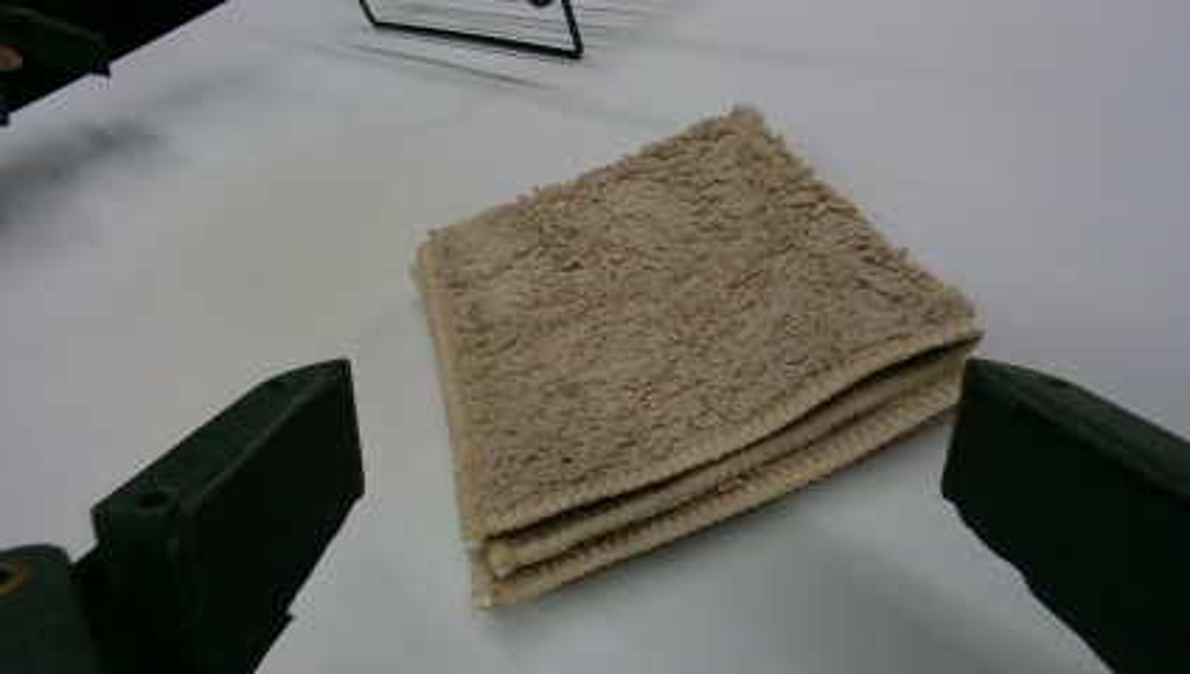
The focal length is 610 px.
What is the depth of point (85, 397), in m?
0.230
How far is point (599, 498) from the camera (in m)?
0.133
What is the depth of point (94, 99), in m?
0.469
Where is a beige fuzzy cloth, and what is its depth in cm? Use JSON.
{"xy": [697, 341], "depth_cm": 15.5}
